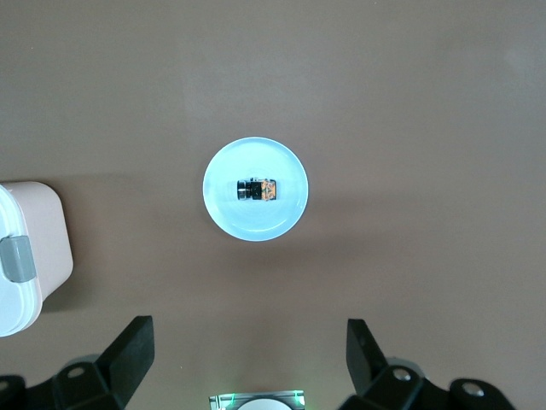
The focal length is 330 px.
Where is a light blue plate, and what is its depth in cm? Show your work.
Pixel: (254, 157)
Edge pixels: (203, 188), (307, 188)
Apparent span = 307 - 203 = 104 px
Physical span ~ 18.4 cm
Depth = focal length * physical span / apparent span = 330 * 18.4 / 104 = 58.4 cm
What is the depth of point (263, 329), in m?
0.66
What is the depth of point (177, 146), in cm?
58.3
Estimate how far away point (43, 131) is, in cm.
57.4
